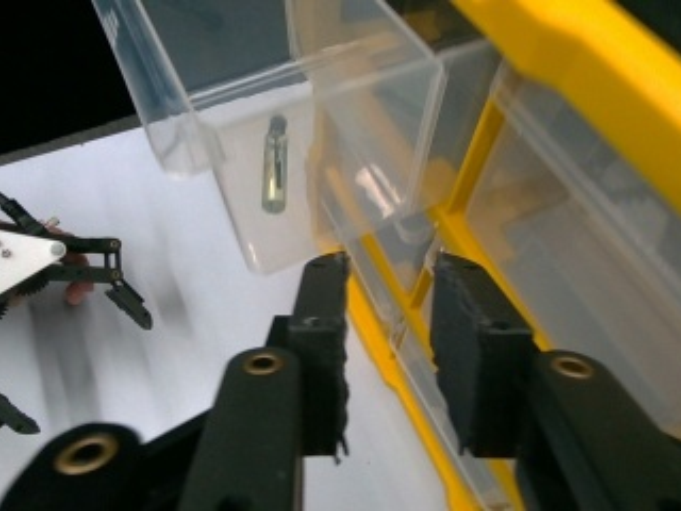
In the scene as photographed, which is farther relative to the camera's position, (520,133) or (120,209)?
(120,209)

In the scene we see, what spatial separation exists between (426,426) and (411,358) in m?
0.067

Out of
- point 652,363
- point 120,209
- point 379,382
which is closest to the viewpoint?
point 652,363

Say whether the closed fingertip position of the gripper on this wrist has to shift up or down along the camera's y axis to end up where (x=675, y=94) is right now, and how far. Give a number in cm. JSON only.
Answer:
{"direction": "up", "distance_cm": 3.9}

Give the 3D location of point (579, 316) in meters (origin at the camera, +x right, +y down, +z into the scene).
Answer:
(0.080, 0.020, 0.153)

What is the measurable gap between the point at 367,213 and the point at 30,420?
269 millimetres

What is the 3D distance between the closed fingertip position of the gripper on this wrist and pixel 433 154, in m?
0.069

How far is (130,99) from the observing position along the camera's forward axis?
1179 millimetres

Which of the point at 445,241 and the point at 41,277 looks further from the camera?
the point at 41,277

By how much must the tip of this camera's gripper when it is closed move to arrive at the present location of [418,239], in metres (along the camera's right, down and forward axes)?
(0.029, -0.014, 0.118)

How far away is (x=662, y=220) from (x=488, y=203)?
6.8cm

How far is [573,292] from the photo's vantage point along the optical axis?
0.499ft

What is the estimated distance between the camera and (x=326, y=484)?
0.336 m

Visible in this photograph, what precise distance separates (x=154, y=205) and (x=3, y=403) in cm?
22.2

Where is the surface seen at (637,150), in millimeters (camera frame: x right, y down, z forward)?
(66, -24, 102)

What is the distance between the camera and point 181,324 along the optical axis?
395 mm

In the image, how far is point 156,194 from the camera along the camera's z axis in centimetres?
46.2

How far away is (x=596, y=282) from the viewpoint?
14.1 centimetres

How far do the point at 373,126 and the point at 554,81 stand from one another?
0.182 ft

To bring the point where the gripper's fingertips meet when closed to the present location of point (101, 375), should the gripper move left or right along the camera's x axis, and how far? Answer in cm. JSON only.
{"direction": "left", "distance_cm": 20.2}

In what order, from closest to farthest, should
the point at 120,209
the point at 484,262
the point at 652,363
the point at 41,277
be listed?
the point at 652,363, the point at 484,262, the point at 41,277, the point at 120,209

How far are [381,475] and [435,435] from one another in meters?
0.052

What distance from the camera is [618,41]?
100 mm

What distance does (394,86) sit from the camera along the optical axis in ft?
0.449

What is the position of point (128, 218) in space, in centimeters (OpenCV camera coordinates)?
(-20.4, -3.6, 44.6)

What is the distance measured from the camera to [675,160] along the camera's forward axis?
0.314ft
